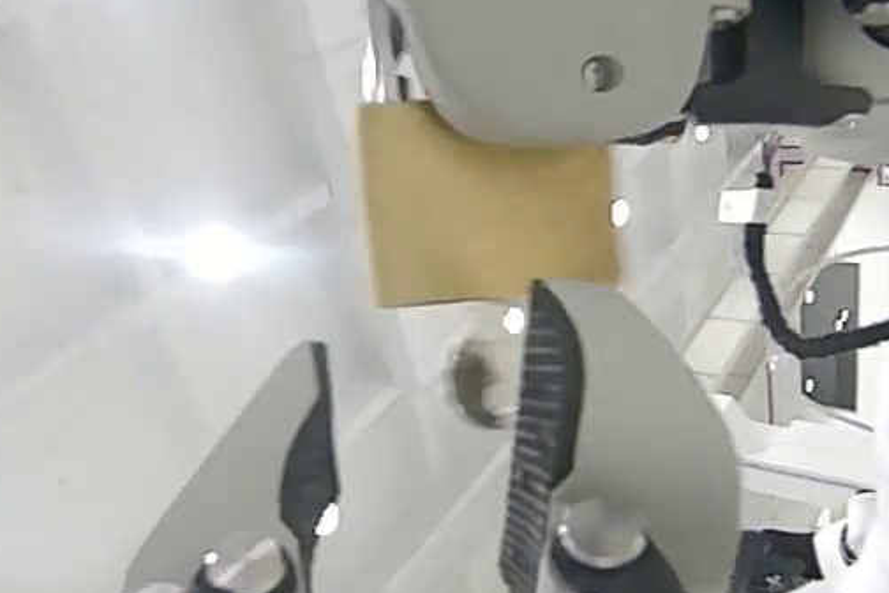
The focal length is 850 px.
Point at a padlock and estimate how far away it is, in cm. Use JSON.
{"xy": [485, 226], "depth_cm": 13.4}
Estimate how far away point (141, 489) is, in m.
3.528
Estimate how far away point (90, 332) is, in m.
3.258
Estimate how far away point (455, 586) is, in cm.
491.4
